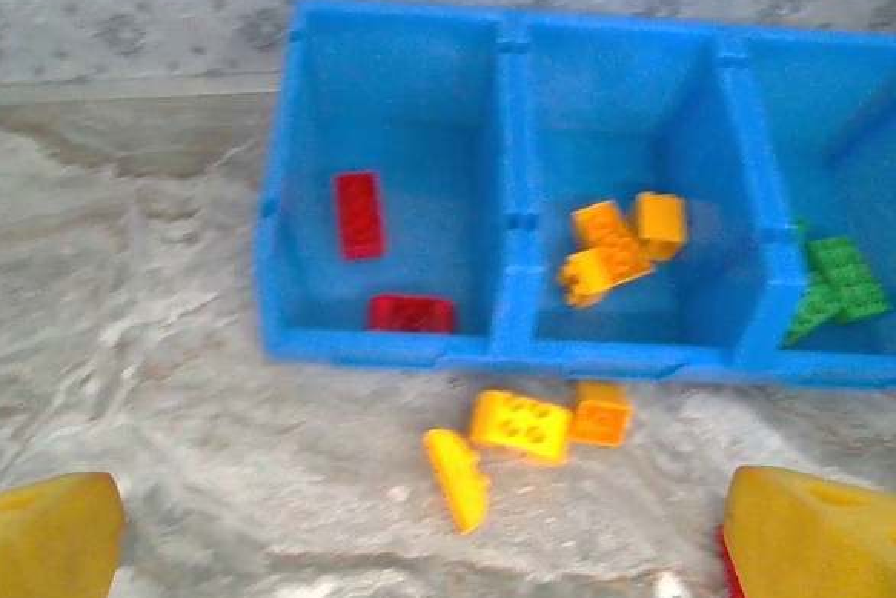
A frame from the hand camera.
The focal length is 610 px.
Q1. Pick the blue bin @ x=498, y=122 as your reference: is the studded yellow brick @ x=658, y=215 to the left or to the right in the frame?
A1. right

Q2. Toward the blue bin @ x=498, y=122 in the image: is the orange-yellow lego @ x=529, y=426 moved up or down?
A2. up

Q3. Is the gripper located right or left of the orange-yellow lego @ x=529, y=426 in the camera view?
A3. left

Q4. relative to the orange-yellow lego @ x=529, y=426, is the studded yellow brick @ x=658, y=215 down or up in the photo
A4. up

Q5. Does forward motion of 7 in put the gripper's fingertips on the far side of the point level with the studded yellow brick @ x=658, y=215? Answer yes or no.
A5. no

